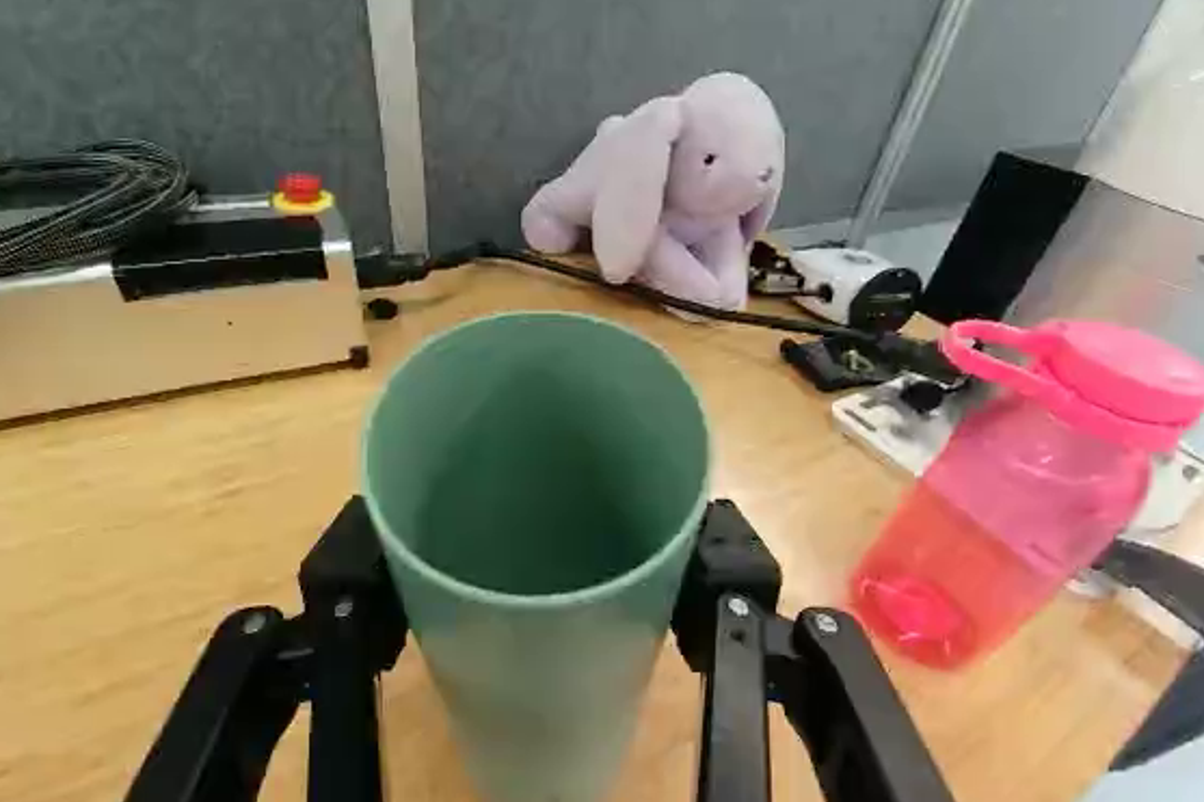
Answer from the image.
1. Which sits closer to the camera, the green cup or the gray partition, in this frame?
the green cup
2. Would you mind estimating how wide the lilac plush rabbit is? Round it. Write numbers in words.
twenty centimetres
3. Is the metal box or the pink bottle the nearer one?
the pink bottle
